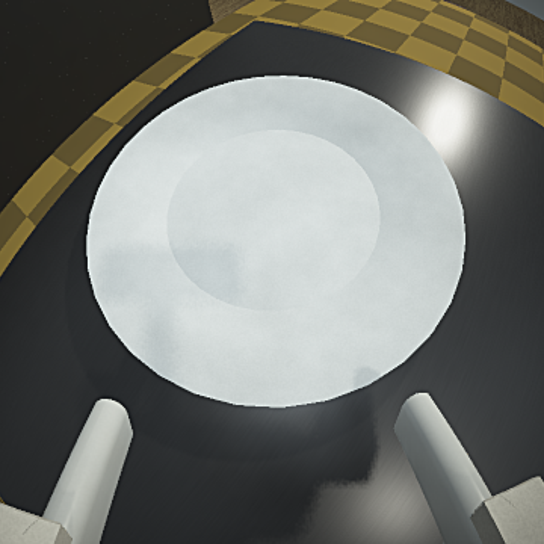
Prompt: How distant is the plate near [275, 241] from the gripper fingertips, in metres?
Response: 0.107 metres.

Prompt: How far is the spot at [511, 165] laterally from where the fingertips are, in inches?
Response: 7.8 inches to the right.

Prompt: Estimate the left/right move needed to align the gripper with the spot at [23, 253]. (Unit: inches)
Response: 6.9 inches to the left.

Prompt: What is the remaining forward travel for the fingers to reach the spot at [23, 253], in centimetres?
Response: 13.3 centimetres.

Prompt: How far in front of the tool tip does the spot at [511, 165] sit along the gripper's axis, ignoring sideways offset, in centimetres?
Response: 12.2 centimetres.

